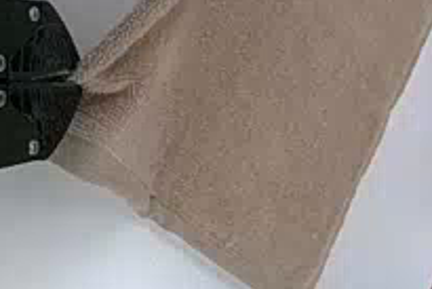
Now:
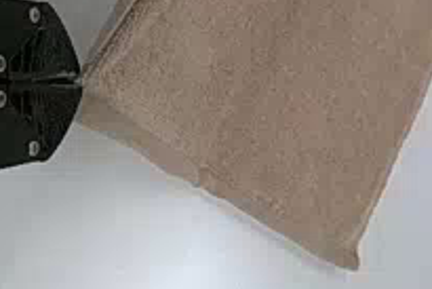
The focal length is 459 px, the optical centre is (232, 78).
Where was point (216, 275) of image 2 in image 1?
out of view
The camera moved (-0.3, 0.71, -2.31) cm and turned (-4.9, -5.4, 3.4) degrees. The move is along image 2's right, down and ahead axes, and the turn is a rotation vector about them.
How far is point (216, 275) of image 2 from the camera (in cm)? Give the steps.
In image 1: out of view, so can't triangulate
Depth by eye: about 32.6 cm
